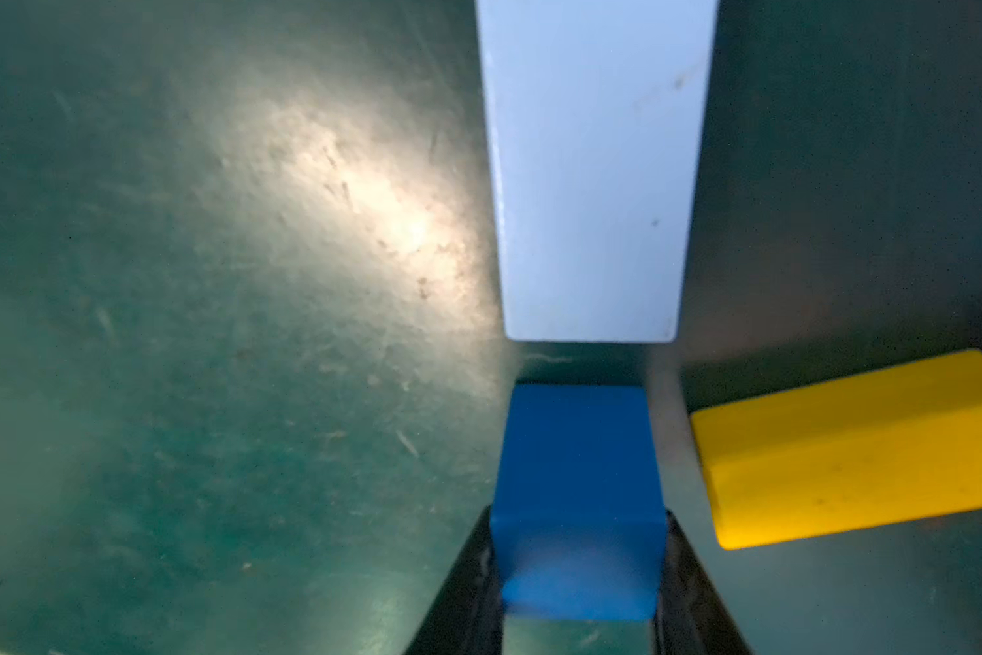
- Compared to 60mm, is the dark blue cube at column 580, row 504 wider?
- no
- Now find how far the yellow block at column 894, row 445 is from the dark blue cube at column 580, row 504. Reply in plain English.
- Around 62mm, point to point.
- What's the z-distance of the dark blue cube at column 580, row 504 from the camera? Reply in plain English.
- Estimated at 74mm.
